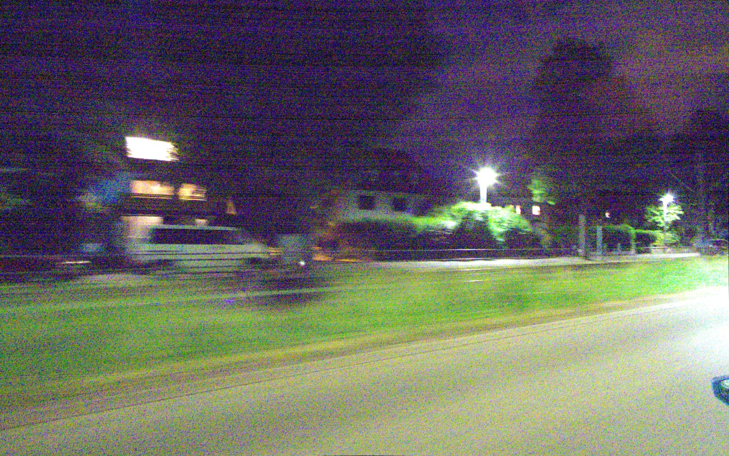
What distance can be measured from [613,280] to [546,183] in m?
15.8

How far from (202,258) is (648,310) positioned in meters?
12.6

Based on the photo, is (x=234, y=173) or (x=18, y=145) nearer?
(x=18, y=145)

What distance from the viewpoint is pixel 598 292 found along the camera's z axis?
317 inches

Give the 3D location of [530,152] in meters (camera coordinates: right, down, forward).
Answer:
(10.86, -5.01, 24.92)

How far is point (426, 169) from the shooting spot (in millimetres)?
41924

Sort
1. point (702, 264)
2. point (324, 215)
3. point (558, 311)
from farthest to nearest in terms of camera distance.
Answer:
point (324, 215)
point (702, 264)
point (558, 311)

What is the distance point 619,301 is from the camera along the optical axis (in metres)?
7.59

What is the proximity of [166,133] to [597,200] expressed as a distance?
56.4m

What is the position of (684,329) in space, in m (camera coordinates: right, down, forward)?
(5.05, 1.50, 5.95)

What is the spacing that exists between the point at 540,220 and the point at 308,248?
41.3 metres

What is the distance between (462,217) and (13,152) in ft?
81.7

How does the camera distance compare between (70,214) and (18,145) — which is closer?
(18,145)

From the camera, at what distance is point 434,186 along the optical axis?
131ft

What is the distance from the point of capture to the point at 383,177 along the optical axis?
1472 inches

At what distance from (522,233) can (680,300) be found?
22.6 meters

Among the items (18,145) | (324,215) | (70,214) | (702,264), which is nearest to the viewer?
(702,264)

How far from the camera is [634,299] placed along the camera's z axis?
7845 mm

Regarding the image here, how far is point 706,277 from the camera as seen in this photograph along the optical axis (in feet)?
36.1

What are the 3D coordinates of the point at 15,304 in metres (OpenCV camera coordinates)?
(-6.67, 1.35, 7.10)

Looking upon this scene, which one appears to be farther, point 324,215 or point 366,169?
point 324,215

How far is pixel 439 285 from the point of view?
697 cm

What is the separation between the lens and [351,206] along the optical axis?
34.5m
